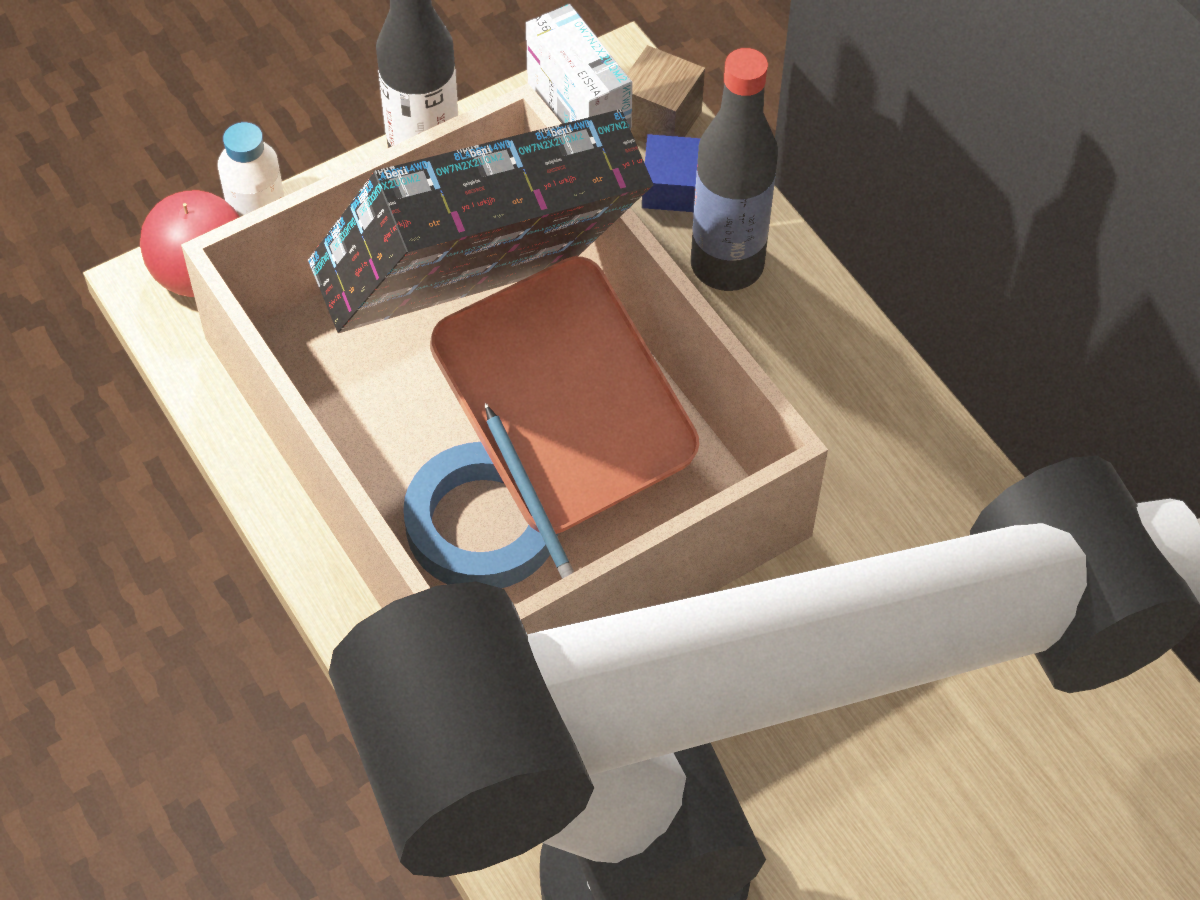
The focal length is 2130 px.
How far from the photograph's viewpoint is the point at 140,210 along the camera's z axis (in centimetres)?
290.3

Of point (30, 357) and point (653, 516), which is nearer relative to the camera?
point (653, 516)

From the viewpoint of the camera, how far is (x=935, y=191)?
1.91 metres

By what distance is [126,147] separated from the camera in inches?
116.62

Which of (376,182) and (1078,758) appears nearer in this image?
(376,182)

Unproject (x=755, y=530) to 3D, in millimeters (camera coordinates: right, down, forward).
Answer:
(111, 57, 1512)

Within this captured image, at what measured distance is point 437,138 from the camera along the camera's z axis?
5.337 ft

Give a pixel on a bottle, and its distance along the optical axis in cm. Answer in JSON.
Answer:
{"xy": [249, 169], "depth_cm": 165.9}

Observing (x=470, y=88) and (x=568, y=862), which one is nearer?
(x=568, y=862)

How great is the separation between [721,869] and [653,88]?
2.341ft

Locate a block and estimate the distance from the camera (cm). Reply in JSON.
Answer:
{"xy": [664, 94], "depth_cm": 174.0}

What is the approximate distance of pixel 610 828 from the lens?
47.88 inches

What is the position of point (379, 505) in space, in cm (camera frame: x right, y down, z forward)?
(-16.5, 4.1, 158.7)

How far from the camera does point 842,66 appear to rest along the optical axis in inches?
77.00

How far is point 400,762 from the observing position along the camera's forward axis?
42.35 inches

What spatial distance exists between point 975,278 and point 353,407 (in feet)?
2.01

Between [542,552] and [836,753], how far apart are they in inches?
10.07

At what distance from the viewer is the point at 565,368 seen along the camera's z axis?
5.140 feet

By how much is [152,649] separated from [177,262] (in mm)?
1008
